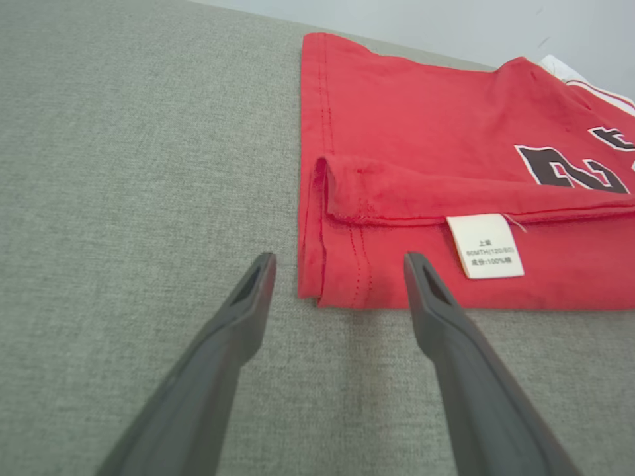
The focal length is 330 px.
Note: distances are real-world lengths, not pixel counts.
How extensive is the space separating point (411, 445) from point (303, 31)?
289 millimetres

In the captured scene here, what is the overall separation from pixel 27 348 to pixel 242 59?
0.193 metres

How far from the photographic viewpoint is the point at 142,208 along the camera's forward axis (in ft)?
0.440

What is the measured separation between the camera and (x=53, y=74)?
0.179 m

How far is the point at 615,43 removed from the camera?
42.3cm

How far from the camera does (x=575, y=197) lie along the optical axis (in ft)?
0.506

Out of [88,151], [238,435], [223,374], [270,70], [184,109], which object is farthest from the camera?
[270,70]

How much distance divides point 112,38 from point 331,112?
159 mm

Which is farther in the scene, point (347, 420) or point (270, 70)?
point (270, 70)

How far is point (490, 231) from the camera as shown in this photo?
13.3 cm

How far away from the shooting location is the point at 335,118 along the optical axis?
17.9 cm

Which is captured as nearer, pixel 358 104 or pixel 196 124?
pixel 196 124

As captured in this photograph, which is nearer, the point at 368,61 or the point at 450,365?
the point at 450,365

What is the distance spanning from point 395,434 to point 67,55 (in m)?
0.264

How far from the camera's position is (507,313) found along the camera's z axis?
131 mm

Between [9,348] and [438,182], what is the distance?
6.64 inches

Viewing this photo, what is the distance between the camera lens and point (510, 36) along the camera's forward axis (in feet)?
1.400

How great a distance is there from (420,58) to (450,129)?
0.398 feet

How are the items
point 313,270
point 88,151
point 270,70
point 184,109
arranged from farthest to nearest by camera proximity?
point 270,70
point 184,109
point 88,151
point 313,270

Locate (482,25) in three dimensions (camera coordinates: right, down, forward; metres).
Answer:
(0.229, -0.297, 0.418)

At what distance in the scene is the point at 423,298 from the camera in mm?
82

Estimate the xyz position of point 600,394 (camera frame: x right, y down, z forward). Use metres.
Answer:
(0.113, 0.063, 0.119)

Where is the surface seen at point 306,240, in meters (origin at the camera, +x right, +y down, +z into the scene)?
(-0.004, 0.001, 0.127)
